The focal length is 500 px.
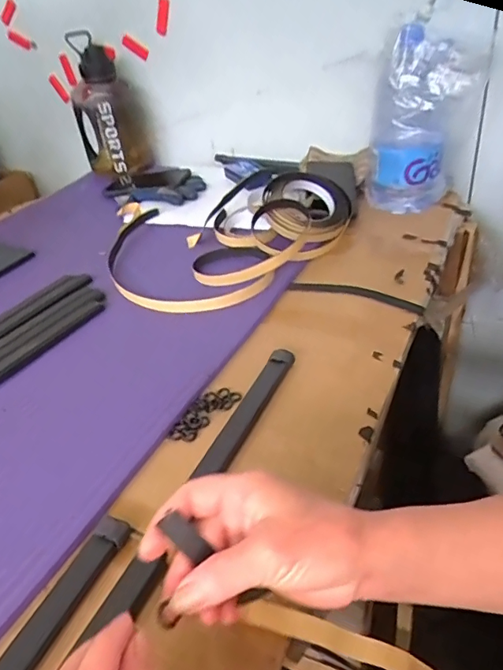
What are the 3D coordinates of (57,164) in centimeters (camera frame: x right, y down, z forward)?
(-54.2, -47.6, 138.2)

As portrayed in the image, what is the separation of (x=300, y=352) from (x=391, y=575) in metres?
0.27

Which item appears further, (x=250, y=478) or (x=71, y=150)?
(x=71, y=150)

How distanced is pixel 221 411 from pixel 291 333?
127 millimetres

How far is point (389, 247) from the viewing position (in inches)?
27.61

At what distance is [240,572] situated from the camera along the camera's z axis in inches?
9.61

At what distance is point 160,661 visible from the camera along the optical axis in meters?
0.29

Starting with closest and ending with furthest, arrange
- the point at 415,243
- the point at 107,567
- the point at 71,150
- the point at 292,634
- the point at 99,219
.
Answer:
the point at 292,634
the point at 107,567
the point at 415,243
the point at 99,219
the point at 71,150

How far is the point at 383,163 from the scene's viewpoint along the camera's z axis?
732mm

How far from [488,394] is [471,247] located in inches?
17.49

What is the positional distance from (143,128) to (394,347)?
0.79 meters

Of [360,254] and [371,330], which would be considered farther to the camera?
[360,254]

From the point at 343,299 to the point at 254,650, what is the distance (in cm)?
37.9

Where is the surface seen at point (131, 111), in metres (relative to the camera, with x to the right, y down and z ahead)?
(-0.249, -0.463, 1.027)

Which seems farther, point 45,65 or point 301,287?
point 45,65

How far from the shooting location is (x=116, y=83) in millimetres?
1008

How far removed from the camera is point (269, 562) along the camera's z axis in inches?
9.57

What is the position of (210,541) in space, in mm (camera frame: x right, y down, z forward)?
(-23, 115, 276)

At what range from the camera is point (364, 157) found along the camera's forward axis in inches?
31.90

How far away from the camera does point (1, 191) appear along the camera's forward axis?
4.101 feet

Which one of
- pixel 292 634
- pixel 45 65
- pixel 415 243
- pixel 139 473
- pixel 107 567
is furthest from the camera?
pixel 45 65

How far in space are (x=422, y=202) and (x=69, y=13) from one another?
2.771 feet

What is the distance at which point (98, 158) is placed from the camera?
3.407ft
